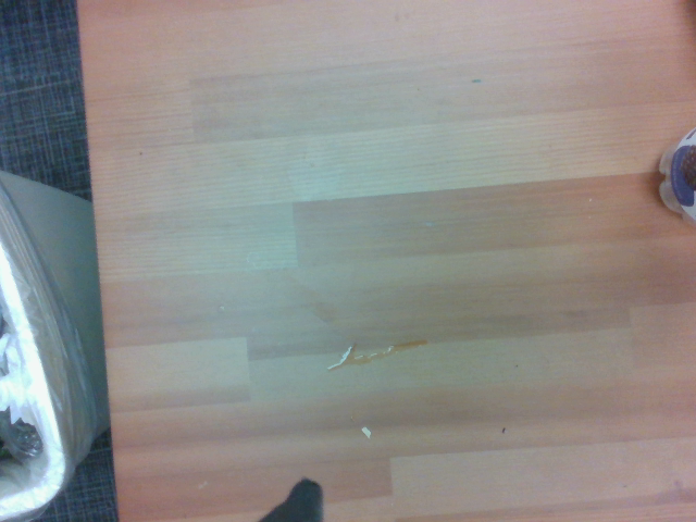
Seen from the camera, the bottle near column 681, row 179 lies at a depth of 40.4 centimetres.
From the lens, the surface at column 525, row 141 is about 43.8 centimetres away.
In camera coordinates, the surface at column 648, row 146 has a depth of 43.7 centimetres.
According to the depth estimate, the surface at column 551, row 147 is 43.8 centimetres from the camera.
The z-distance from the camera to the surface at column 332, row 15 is 44.6 centimetres.
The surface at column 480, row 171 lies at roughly 44.0 centimetres from the camera.
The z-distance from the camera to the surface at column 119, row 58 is 44.6 centimetres.
